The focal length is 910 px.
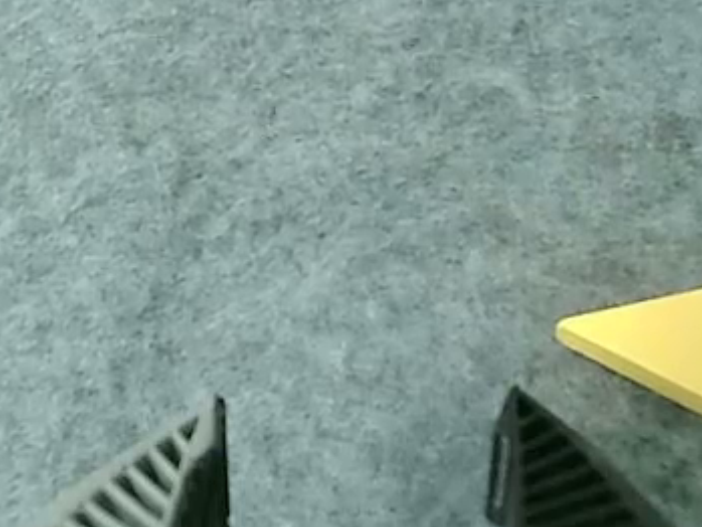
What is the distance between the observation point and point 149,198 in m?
0.238

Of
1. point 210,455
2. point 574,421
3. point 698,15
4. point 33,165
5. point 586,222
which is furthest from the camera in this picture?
point 33,165

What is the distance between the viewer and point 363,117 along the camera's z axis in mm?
235

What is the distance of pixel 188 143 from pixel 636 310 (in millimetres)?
125

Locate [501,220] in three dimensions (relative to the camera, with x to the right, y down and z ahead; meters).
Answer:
(0.035, -0.010, 0.210)

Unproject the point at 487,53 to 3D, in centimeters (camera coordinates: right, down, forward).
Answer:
(3.5, -5.5, 23.8)

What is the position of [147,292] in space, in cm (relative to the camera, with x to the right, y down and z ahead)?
(-5.0, 0.7, 22.2)

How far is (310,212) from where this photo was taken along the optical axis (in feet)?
0.733

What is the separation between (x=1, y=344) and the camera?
0.733 feet

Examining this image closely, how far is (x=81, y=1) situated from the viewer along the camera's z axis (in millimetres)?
287

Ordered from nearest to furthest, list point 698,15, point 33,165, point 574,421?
point 574,421, point 698,15, point 33,165

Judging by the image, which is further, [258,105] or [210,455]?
[258,105]

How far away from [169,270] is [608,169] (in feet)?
0.352

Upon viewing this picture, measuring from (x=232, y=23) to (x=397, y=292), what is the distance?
0.107 meters

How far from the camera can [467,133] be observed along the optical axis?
226mm

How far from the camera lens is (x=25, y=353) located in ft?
0.724

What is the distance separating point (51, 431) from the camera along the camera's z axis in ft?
0.682

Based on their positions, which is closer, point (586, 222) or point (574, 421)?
point (574, 421)

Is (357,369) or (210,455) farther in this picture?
(357,369)

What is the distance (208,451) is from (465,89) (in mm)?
146

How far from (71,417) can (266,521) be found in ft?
0.183

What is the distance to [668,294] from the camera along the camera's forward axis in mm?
192

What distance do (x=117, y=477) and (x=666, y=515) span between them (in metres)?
0.109
